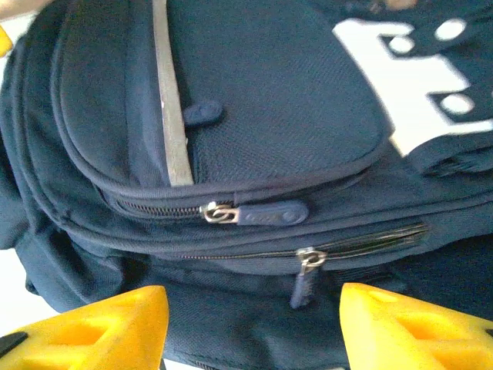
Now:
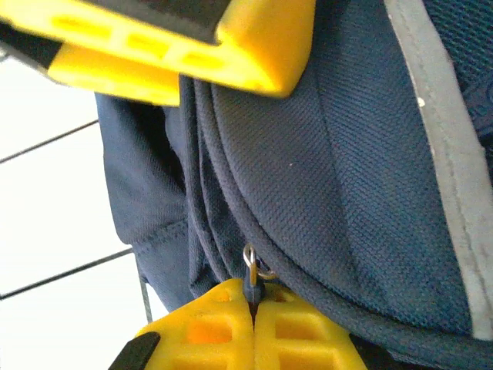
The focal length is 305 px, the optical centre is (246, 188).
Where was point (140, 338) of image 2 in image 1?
on the gripper
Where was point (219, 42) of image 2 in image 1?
out of view
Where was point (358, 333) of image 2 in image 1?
on the gripper
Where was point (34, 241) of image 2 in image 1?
out of view
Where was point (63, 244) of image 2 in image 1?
out of view
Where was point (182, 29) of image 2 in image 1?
out of view
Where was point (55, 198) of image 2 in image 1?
out of view
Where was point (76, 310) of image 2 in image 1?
out of view
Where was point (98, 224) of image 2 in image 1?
out of view
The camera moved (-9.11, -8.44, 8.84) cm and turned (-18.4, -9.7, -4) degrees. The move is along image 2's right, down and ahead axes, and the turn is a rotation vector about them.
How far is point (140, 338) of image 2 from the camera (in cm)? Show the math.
Match in image 1: it moves with the camera, so can't triangulate
Estimated depth ~ 6.2 cm
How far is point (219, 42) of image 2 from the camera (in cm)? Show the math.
Match in image 1: out of view, so can't triangulate
Estimated depth ~ 4.8 cm
